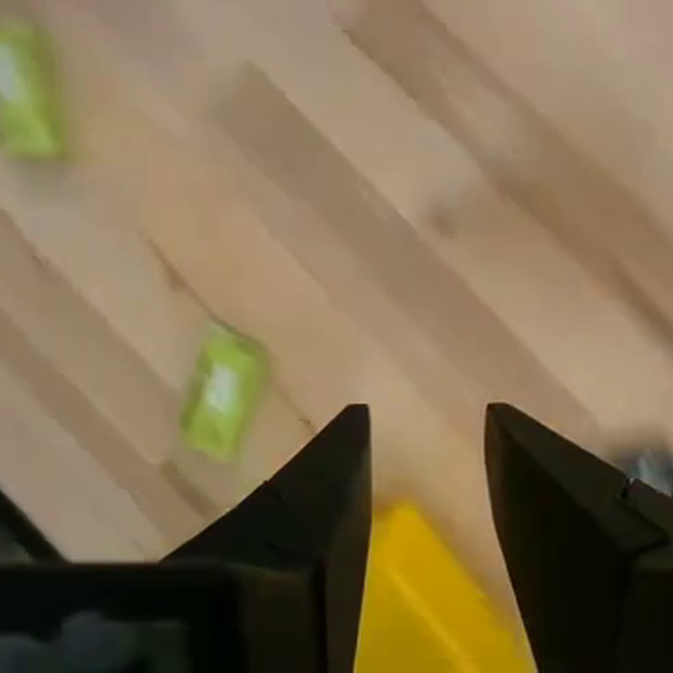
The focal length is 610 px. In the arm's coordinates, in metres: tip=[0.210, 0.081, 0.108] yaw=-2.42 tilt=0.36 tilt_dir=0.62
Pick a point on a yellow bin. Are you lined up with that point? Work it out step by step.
Yellow bin: at (434, 632)
Going straight down, the gripper lands at: (537, 281)
Offset right in the picture: about -0.023 m
Offset up in the picture: about -0.132 m
Picture right, in the arm's axes = (cos(yaw), sin(yaw)) = (cos(-2.42), sin(-2.42)) = (-0.751, -0.661)
Picture up, in the arm's axes = (-sin(yaw), cos(yaw)) = (0.661, -0.751)
Move = offset right * picture right + offset up * picture up = -0.023 * (-0.751, -0.661) + (-0.132) * (0.661, -0.751) = (-0.070, 0.114) m
Target = tip + move = (0.210, 0.081) + (-0.070, 0.114) = (0.140, 0.195) m
Length of the move = sqrt((-0.070)^2 + 0.114^2) = 0.134 m
Lined up (within 0.02 m)? 0.134 >= 0.02, so no
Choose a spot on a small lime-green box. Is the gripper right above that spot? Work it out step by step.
Small lime-green box: at (15, 62)
Going straight down, the gripper lands at: (537, 281)
Offset right in the picture: about -0.218 m
Offset up in the picture: about 0.081 m
Picture right, in the arm's axes = (cos(yaw), sin(yaw)) = (cos(-2.42), sin(-2.42)) = (-0.751, -0.661)
Picture up, in the arm's axes = (-sin(yaw), cos(yaw)) = (0.661, -0.751)
Move = offset right * picture right + offset up * picture up = -0.218 * (-0.751, -0.661) + 0.081 * (0.661, -0.751) = (0.217, 0.083) m
Target = tip + move = (0.210, 0.081) + (0.217, 0.083) = (0.427, 0.164) m
Length of the move = sqrt(0.217^2 + 0.083^2) = 0.232 m
Lined up (within 0.02 m)? 0.232 >= 0.02, so no
